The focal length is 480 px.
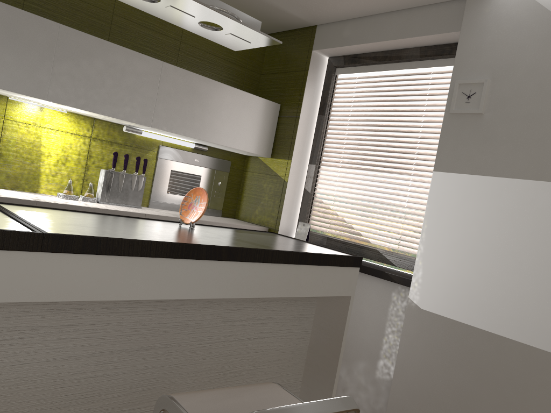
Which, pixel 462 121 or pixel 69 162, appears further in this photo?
pixel 69 162

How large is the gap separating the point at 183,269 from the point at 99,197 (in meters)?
1.73

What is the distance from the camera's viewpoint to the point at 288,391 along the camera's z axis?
1.53 m

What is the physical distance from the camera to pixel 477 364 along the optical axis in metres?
2.37

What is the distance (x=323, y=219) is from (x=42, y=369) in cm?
239

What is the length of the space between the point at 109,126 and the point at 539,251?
2672mm

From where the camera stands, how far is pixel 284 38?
3.87 metres

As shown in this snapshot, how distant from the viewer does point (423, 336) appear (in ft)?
8.50

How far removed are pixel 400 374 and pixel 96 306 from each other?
175 centimetres

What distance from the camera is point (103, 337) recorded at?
170cm

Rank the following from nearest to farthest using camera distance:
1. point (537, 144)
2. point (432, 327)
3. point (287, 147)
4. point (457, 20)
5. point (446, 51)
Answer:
point (537, 144) < point (432, 327) < point (457, 20) < point (446, 51) < point (287, 147)

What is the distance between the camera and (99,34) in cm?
311

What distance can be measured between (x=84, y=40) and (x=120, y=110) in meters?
0.44

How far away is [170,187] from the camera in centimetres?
360

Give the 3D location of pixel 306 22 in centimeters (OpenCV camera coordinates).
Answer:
(23, -138, 359)

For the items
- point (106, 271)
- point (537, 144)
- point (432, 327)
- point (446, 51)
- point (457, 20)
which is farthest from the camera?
point (446, 51)

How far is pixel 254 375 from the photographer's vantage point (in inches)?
87.9

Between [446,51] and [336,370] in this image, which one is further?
[446,51]

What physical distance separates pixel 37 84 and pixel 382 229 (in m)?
2.26

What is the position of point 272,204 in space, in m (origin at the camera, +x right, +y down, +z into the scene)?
(-0.02, -0.01, 3.75)

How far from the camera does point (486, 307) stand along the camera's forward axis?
2367 millimetres

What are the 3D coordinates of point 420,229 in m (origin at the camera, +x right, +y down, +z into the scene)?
(0.92, 0.15, 3.02)

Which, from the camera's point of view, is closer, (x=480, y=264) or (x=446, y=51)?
(x=480, y=264)
